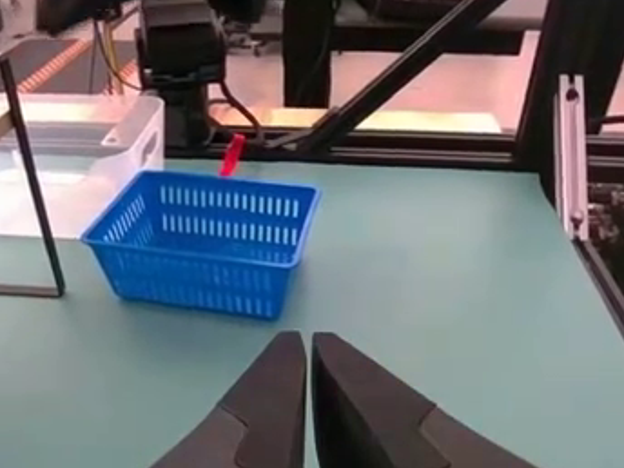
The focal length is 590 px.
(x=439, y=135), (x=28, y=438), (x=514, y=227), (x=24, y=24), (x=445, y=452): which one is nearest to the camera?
(x=445, y=452)

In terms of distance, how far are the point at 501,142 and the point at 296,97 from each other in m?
0.468

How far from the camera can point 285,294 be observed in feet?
1.320

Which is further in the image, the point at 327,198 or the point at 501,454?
the point at 327,198

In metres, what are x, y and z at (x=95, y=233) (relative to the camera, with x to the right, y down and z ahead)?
(-0.157, -0.001, 0.411)

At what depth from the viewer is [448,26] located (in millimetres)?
548

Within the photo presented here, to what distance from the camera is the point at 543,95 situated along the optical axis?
57.5 cm

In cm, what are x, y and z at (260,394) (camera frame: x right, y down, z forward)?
(-0.7, 2.1, 7.7)

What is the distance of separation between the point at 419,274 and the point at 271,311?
12.8cm

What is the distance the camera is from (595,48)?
57.7 centimetres

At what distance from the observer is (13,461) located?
0.305 m

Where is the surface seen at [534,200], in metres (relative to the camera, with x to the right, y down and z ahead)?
(0.205, -0.031, 0.570)

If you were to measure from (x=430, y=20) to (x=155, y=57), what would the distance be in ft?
1.683

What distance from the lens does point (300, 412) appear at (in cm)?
7.3

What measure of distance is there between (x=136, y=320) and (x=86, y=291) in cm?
5.6

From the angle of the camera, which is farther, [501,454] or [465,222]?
[465,222]

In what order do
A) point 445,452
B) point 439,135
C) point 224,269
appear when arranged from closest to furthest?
point 445,452
point 224,269
point 439,135

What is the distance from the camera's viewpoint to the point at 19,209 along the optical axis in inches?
18.90

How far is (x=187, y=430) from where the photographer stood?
0.332 metres

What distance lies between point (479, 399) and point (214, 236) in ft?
0.801

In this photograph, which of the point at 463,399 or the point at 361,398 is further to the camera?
the point at 463,399

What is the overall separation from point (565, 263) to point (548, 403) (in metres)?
0.158

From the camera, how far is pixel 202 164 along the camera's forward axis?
608 millimetres
